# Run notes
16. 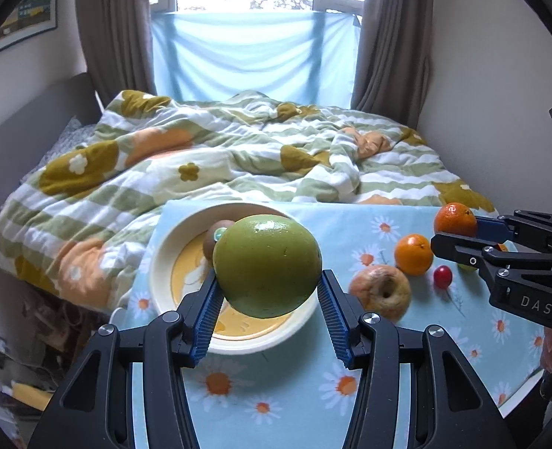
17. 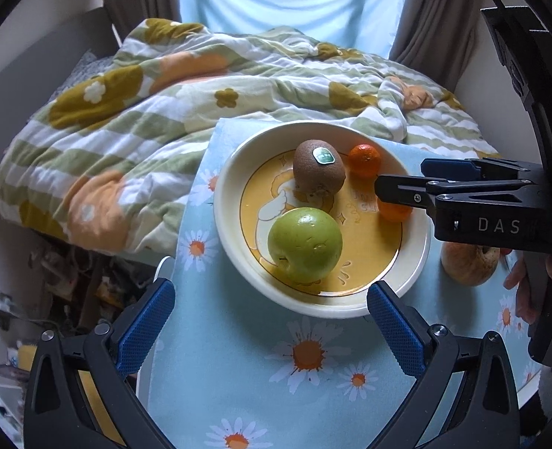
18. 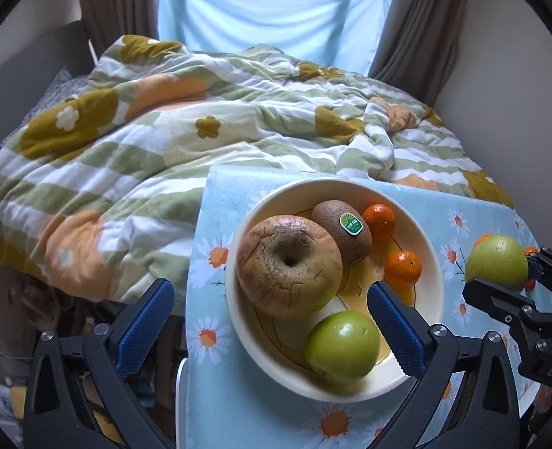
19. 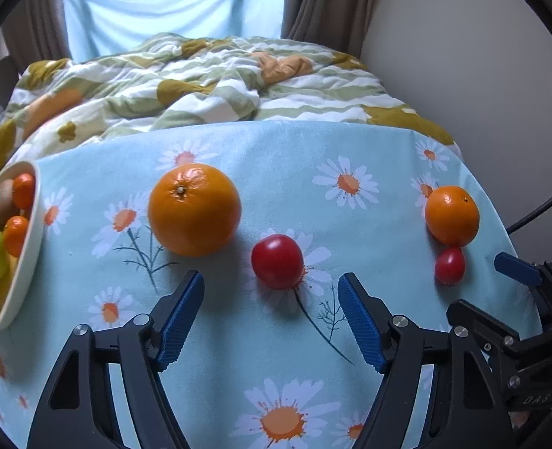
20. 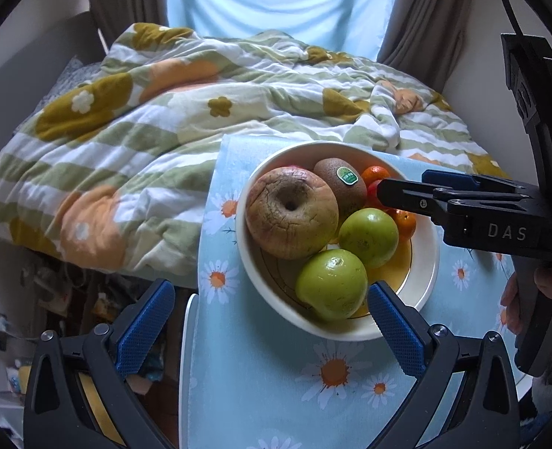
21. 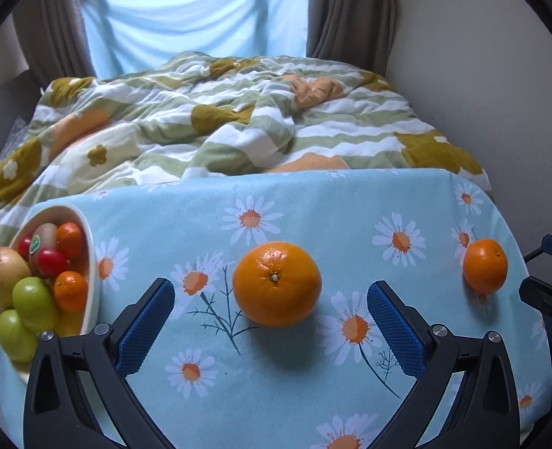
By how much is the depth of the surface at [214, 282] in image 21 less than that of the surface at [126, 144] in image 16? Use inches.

18.0 inches

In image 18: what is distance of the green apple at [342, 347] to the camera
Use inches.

approximately 4.7 inches

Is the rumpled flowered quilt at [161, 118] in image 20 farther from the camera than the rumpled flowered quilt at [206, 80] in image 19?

no

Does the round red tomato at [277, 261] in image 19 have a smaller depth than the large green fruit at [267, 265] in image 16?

no

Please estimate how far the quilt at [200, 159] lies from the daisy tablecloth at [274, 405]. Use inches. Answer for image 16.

approximately 26.4 inches

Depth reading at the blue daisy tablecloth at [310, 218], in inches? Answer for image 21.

approximately 8.2 inches

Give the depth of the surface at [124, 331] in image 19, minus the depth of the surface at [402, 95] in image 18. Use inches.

-33.9 inches

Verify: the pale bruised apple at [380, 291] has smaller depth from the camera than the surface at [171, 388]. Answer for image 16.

no

